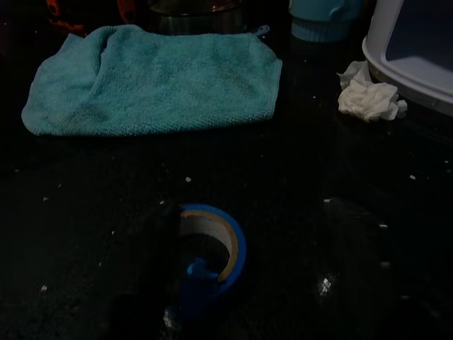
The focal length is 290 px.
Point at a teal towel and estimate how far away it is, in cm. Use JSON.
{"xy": [156, 78], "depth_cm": 26.0}
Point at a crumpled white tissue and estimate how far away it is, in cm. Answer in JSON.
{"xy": [368, 99], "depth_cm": 23.3}
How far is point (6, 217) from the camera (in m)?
0.176
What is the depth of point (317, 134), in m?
0.225
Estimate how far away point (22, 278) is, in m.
0.147
